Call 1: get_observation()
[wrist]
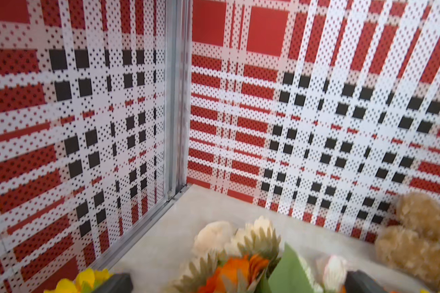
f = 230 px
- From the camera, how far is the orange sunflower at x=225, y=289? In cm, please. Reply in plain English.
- The z-distance from the camera to the orange sunflower at x=225, y=289 is 24.4 cm.
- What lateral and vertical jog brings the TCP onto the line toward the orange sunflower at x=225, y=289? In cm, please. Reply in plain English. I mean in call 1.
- Aligning the claw with the orange sunflower at x=225, y=289 in the gripper's own frame takes 1.2 cm left and 14.1 cm down.
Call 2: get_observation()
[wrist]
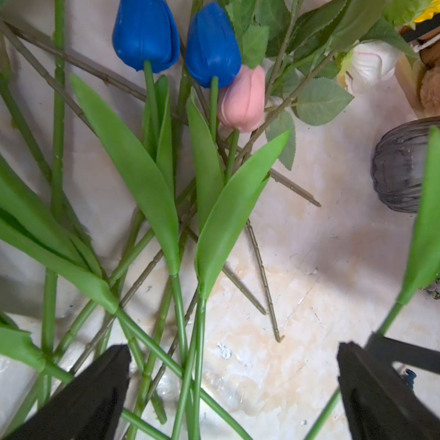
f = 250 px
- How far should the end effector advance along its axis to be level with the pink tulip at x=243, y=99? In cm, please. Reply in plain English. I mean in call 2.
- Along the tool axis, the pink tulip at x=243, y=99 sits beyond the tool tip by 12.0 cm.
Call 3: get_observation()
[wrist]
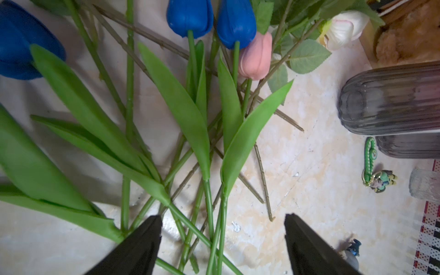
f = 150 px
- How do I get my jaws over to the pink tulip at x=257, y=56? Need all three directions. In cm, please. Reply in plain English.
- To bring the fingertips to the pink tulip at x=257, y=56, the gripper must move 3.2 cm right, 8.5 cm up and 9.7 cm forward.
